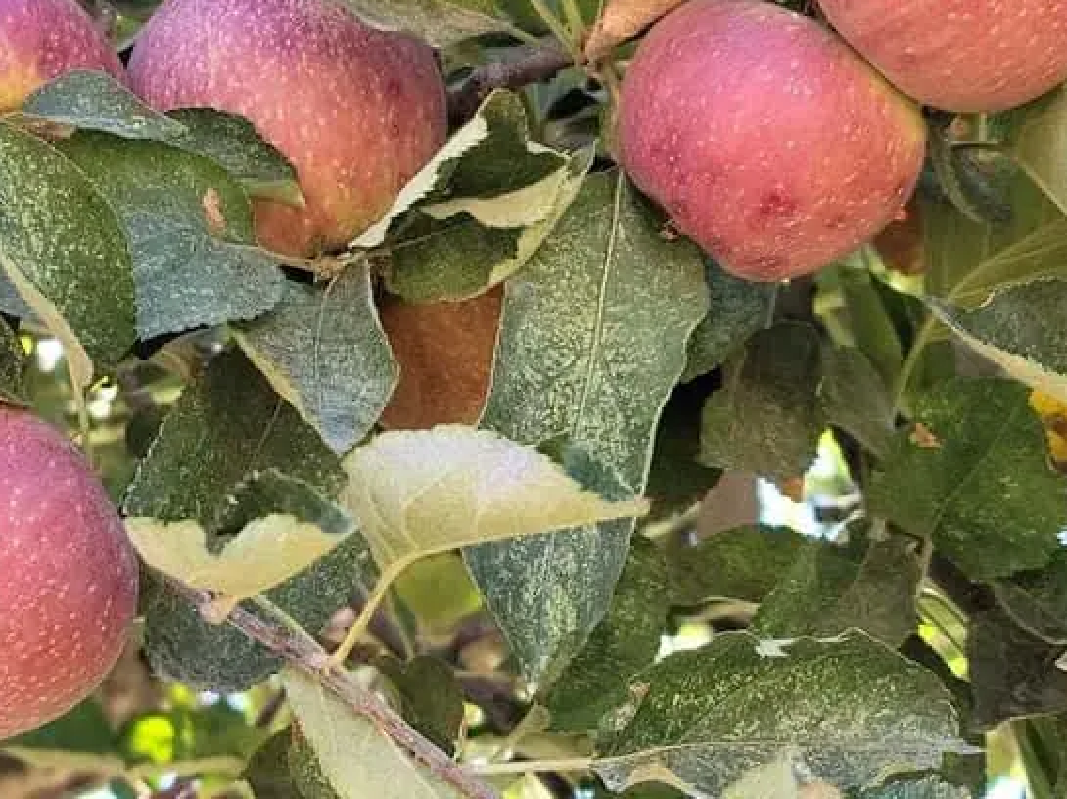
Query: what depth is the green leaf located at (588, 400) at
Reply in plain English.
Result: The green leaf located at (588, 400) appears at a camera distance of 0.577 m.
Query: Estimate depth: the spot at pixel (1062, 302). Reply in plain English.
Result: In this image, the depth of the spot at pixel (1062, 302) is roughly 0.600 m.
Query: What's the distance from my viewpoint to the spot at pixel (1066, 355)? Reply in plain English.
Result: The spot at pixel (1066, 355) has a depth from the camera of 0.592 m.
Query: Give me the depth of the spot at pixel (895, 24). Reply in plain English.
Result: From the viewpoint of this photo, the spot at pixel (895, 24) is 0.567 m away.
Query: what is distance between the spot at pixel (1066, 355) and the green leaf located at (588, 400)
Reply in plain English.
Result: The actual distance between the spot at pixel (1066, 355) and the green leaf located at (588, 400) is close to 0.107 m.
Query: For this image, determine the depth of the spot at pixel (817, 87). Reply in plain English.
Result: The distance from the camera to the spot at pixel (817, 87) is 0.576 m.
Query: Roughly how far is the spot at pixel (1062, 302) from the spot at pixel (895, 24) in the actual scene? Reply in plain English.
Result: As the crow flies, the spot at pixel (1062, 302) to the spot at pixel (895, 24) is 0.080 m.
